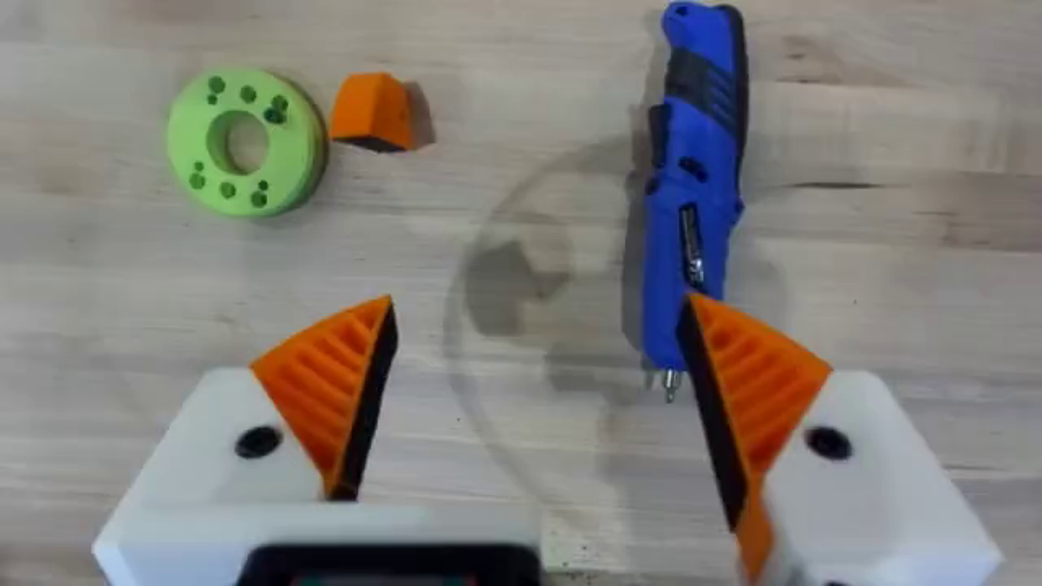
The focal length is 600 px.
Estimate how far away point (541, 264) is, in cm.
37.2
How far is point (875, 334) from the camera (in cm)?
36.8
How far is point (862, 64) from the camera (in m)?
0.348
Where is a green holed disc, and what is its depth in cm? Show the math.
Location: (230, 95)
Edge pixels: (168, 142), (324, 142)
Apparent size = 324 − 168 = 156 px
Real size ≈ 9.1 cm
Distance from the camera = focal length × real size / apparent size = 600 × 9.1 / 156 = 35.0 cm
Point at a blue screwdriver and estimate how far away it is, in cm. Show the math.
Location: (700, 119)
Edge pixels: (646, 200), (743, 204)
Apparent size = √((743 − 646)² + (204 − 200)²) = 97 px
Real size ≈ 5.4 cm
Distance from the camera = focal length × real size / apparent size = 600 × 5.4 / 97 = 33.4 cm
